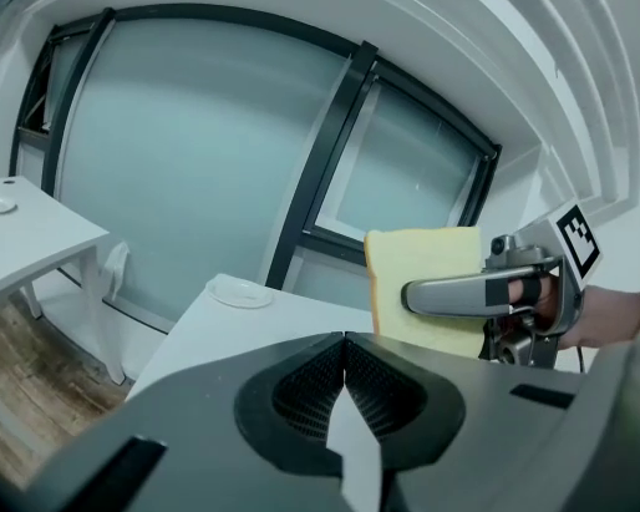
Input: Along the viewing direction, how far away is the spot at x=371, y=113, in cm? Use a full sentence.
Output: The depth of the spot at x=371, y=113 is 67.8 cm.
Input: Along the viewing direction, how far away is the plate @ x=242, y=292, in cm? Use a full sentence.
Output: The depth of the plate @ x=242, y=292 is 50.8 cm.
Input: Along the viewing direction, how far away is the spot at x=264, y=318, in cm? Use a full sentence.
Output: The depth of the spot at x=264, y=318 is 46.0 cm.
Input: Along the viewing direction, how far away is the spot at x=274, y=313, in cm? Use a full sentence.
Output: The depth of the spot at x=274, y=313 is 49.4 cm.
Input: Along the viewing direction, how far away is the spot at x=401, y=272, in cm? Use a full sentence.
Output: The depth of the spot at x=401, y=272 is 13.3 cm.
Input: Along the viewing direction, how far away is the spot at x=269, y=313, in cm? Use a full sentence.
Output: The depth of the spot at x=269, y=313 is 48.5 cm.
